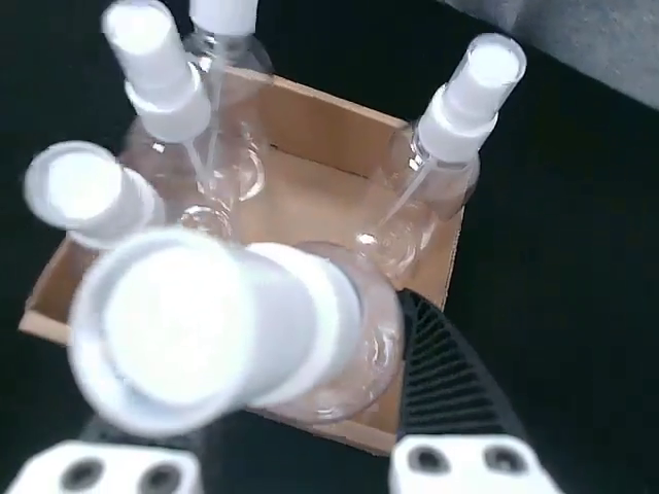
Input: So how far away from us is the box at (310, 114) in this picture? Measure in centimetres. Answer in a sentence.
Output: The camera sees the box at (310, 114) at a depth of 24.7 centimetres.
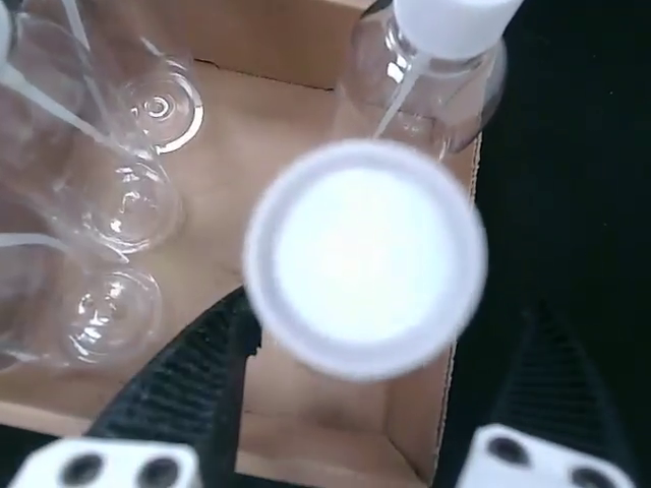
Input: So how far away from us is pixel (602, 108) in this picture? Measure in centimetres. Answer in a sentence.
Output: The camera sees pixel (602, 108) at a depth of 20.5 centimetres.
